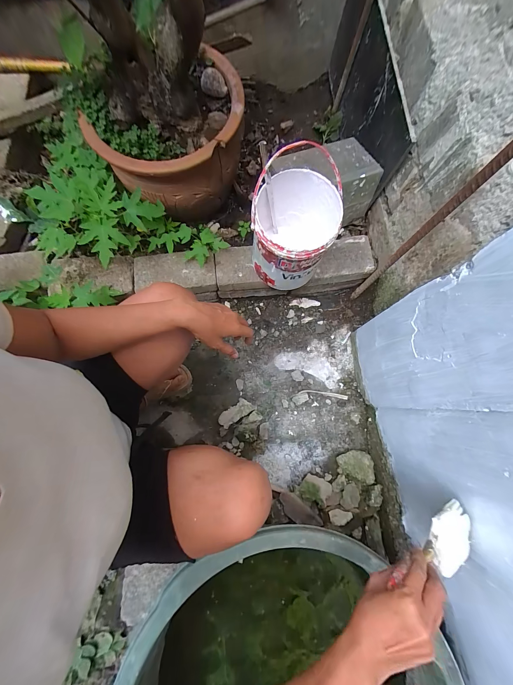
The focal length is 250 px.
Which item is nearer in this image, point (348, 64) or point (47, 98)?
point (47, 98)

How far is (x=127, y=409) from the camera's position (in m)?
0.48

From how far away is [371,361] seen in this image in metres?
0.64

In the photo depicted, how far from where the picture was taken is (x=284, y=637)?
53.2cm

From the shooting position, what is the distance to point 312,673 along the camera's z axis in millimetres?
266

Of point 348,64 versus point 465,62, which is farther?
point 348,64

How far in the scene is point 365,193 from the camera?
2.182 feet

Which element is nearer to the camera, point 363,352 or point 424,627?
point 424,627

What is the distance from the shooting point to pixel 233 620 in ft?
1.79

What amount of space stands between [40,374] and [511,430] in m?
0.57

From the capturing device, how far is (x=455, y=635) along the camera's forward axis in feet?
1.47

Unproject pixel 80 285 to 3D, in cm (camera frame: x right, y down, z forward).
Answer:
(-44.6, -14.6, 62.7)

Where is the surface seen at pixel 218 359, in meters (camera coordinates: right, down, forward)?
(-0.118, 0.052, 0.755)

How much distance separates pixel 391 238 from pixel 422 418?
45.4 centimetres

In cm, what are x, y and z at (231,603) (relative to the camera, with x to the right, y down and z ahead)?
(-5.7, 58.8, 55.8)

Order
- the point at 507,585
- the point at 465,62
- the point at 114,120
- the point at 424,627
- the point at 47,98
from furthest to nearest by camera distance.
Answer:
the point at 47,98, the point at 114,120, the point at 465,62, the point at 507,585, the point at 424,627

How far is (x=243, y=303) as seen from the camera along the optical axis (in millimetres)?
771

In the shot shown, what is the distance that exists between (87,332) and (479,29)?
883mm

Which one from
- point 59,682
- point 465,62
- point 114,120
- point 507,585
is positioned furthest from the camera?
point 114,120

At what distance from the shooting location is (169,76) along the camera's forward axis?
1.617 feet

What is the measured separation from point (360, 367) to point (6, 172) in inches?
43.48

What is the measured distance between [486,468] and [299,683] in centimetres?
36.0

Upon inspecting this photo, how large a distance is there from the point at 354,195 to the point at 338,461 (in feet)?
2.34
